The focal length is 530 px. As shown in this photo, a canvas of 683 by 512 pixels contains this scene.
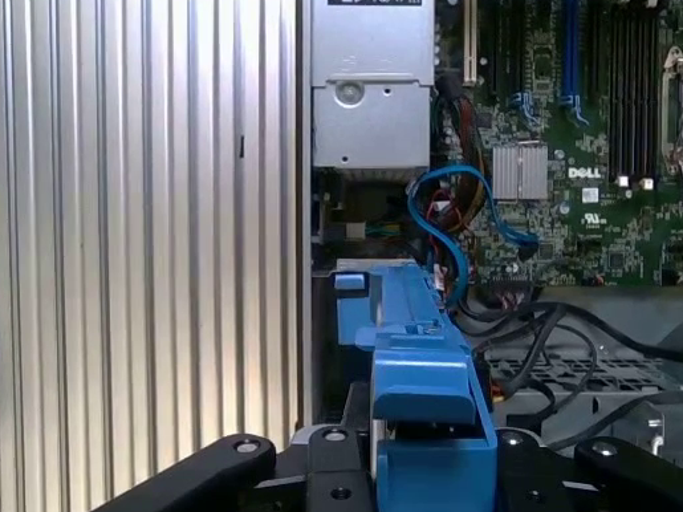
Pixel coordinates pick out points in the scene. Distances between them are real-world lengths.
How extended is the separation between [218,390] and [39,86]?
302 millimetres

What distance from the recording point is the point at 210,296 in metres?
0.46

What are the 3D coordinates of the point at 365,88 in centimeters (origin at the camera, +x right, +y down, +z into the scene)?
(1.3, -9.0, 27.9)

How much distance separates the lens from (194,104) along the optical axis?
448 millimetres

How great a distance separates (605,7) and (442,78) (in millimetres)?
164

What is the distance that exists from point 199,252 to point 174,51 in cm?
17.2

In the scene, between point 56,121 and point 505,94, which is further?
point 56,121

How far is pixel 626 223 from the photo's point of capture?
419mm

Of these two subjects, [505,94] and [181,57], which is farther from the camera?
[181,57]

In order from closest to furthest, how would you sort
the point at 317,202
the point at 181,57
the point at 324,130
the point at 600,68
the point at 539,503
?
1. the point at 539,503
2. the point at 324,130
3. the point at 317,202
4. the point at 600,68
5. the point at 181,57

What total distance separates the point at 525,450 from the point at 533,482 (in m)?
0.01

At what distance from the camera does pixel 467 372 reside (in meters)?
0.11

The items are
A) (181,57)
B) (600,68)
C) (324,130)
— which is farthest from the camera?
(181,57)

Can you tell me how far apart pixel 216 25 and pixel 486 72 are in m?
0.23

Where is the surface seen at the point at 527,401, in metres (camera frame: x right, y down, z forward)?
(0.126, 0.098, 0.352)

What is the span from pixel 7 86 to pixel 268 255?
0.881 ft

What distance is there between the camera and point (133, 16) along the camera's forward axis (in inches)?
17.47

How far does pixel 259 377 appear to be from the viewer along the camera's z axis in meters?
0.46

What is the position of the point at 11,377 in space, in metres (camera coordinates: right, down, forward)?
(-0.290, 0.107, 0.473)

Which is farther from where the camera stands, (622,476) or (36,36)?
(36,36)

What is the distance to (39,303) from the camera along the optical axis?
18.40 inches

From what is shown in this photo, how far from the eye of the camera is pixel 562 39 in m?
0.41

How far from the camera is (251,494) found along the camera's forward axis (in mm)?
109
